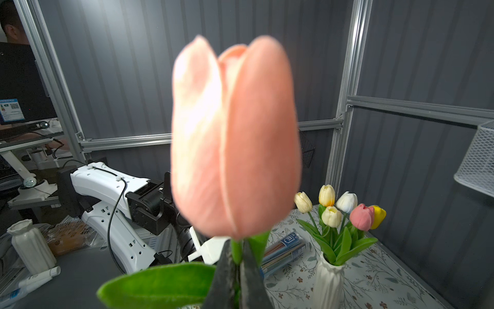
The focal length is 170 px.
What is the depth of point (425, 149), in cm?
47.8
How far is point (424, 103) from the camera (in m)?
0.465
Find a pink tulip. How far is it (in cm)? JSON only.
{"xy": [362, 214], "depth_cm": 31.3}
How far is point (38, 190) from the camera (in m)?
0.930
